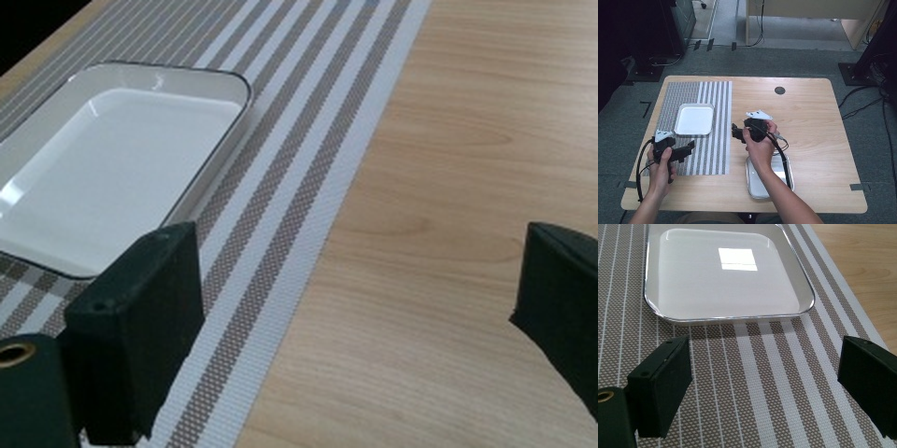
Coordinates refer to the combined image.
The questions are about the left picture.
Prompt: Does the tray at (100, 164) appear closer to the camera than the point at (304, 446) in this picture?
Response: no

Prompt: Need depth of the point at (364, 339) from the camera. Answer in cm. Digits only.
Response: 17.9

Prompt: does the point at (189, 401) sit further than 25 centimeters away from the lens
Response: no

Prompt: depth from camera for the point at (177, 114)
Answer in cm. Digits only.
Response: 29.6

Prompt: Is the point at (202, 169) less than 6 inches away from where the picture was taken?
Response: no

